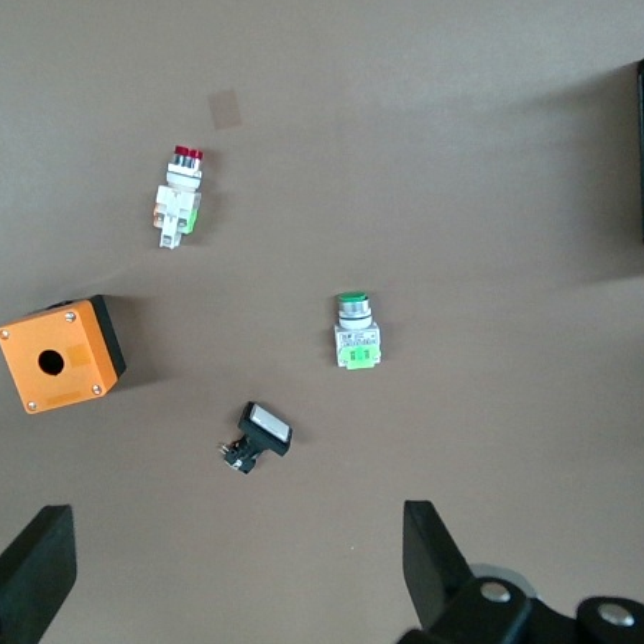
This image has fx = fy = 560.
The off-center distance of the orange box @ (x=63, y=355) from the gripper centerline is 160 millimeters to the left.
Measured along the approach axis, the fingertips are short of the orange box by 279 millimeters.
